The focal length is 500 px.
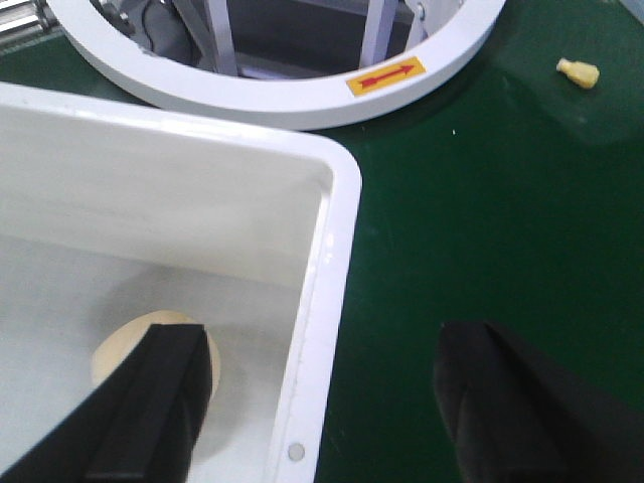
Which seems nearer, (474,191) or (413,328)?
(413,328)

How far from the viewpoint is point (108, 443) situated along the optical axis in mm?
75

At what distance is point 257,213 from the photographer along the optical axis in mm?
325

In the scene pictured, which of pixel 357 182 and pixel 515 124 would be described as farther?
pixel 515 124

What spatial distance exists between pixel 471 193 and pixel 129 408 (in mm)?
469

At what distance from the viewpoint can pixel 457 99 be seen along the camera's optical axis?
1.862ft

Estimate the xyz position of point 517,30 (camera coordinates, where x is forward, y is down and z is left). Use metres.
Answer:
(0.619, -0.240, -0.240)

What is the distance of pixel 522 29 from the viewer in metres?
0.62

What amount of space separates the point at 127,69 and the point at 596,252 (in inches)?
19.53

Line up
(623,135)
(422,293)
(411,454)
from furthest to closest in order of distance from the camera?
1. (623,135)
2. (422,293)
3. (411,454)

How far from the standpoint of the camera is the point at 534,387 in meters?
0.09

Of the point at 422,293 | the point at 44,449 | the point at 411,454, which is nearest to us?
the point at 44,449

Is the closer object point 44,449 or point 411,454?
point 44,449

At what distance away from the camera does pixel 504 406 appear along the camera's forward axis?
0.282 feet

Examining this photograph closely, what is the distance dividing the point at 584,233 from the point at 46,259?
1.642 feet

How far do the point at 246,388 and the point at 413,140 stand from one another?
307 mm

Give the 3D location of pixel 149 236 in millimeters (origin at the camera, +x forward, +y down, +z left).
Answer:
(404, 9, 139)

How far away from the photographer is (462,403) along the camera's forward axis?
0.10 metres

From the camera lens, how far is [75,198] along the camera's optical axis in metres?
0.36

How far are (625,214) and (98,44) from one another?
1.841 feet

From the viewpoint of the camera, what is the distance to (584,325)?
1.490ft

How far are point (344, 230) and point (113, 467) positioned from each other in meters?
0.18

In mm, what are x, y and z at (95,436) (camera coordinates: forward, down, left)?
(76, 32, 34)
